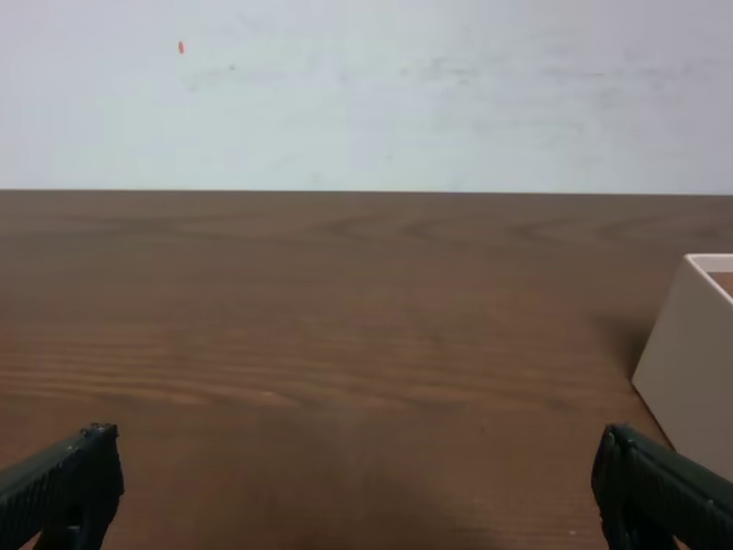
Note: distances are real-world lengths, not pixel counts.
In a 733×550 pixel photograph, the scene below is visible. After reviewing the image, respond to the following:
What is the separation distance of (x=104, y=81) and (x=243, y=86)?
0.162 meters

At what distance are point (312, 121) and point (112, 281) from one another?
285 millimetres

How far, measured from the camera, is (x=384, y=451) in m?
0.298

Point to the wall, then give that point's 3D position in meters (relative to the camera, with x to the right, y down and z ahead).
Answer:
(347, 92), at (-0.022, -0.207, 0.562)

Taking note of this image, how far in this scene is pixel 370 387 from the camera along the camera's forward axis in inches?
13.50

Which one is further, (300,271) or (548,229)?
(548,229)

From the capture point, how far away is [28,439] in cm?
29.8

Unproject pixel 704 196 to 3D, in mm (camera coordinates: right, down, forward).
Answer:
(418, -97, 623)

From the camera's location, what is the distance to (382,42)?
1.749 ft

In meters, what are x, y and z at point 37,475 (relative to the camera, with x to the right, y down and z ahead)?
(-0.050, 0.030, 0.073)

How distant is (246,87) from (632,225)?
45.8 cm

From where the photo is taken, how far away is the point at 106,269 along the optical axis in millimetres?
467

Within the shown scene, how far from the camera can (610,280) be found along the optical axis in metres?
0.461

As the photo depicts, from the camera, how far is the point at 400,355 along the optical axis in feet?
1.218

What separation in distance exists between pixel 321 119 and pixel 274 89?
6.3 centimetres

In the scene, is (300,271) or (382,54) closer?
(300,271)

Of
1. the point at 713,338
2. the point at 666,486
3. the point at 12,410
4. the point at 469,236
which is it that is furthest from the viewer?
the point at 469,236

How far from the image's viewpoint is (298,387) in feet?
1.121
